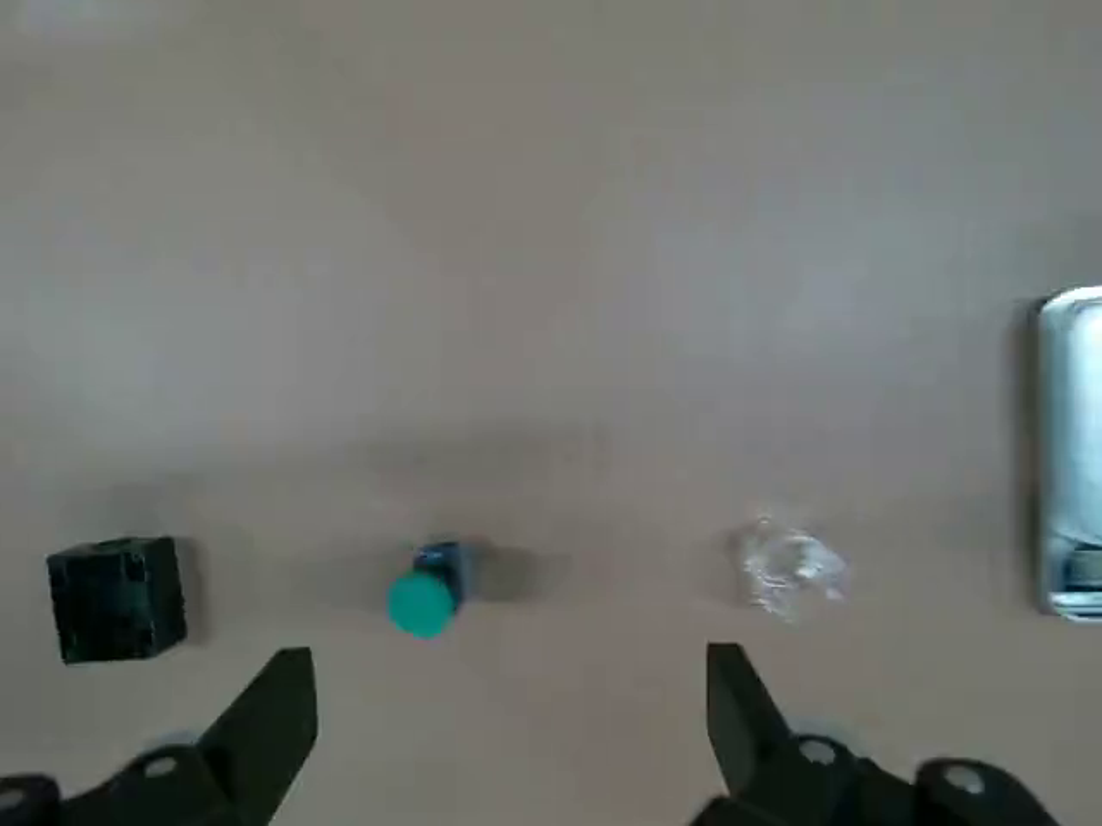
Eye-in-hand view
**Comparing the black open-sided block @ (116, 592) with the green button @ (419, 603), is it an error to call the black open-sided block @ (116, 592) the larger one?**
no

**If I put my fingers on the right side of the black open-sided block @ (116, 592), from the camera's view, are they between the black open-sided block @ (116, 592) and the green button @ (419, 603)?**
yes

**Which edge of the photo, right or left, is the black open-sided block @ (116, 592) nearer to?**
left

